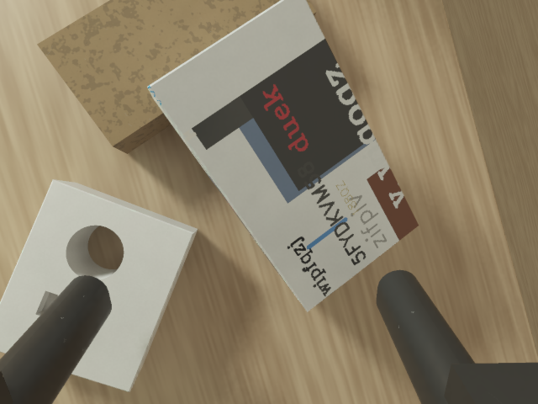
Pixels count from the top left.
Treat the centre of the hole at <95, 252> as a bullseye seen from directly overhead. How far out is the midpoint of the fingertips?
5.7 cm
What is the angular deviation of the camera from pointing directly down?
8°
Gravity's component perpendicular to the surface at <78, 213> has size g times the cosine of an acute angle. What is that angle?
0°
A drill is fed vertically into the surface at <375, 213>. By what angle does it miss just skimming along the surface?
75°
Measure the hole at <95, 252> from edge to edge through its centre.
2.1 cm
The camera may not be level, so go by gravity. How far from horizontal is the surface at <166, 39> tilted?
0°
